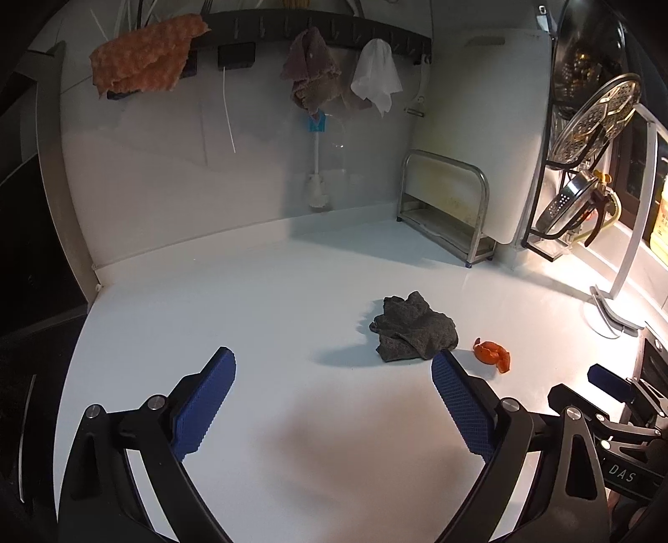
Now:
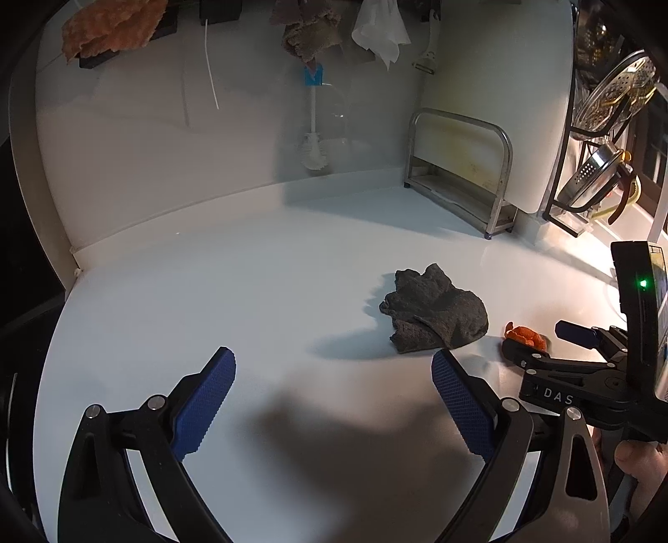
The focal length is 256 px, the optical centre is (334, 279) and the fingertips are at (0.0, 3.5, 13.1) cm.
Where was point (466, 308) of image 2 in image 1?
[438, 326]
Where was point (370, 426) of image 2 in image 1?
[362, 427]
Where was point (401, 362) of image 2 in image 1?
[386, 369]
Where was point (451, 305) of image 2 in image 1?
[425, 324]
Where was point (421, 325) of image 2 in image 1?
[400, 340]
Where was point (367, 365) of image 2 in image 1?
[358, 371]
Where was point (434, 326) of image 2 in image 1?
[410, 341]
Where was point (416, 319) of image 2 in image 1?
[397, 335]
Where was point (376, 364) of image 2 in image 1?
[366, 370]
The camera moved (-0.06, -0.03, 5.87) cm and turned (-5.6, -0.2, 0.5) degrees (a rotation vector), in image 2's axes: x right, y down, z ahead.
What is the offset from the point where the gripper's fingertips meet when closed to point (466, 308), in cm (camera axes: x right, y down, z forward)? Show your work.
In image 1: (438, 326)
Lens distortion: too large to triangulate
Depth by eye ≈ 18.7 cm
Right of the camera ≈ 10.7 cm
Down from the camera ≈ 2.3 cm
Offset = (right, down, depth) - fingertips = (10.7, 2.3, 18.7) - (0.0, 3.5, 13.1) = (10.7, -1.2, 5.6) cm
Would the fingertips close on that exact spot? no
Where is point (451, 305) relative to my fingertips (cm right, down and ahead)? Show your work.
In image 1: (425, 324)
Lens distortion: too large to triangulate
Depth by eye ≈ 19.4 cm
Right of the camera ≈ 9.6 cm
Down from the camera ≈ 2.1 cm
Offset = (right, down, depth) - fingertips = (9.6, 2.1, 19.4) - (0.0, 3.5, 13.1) = (9.6, -1.4, 6.3) cm
Would the fingertips close on that exact spot? no
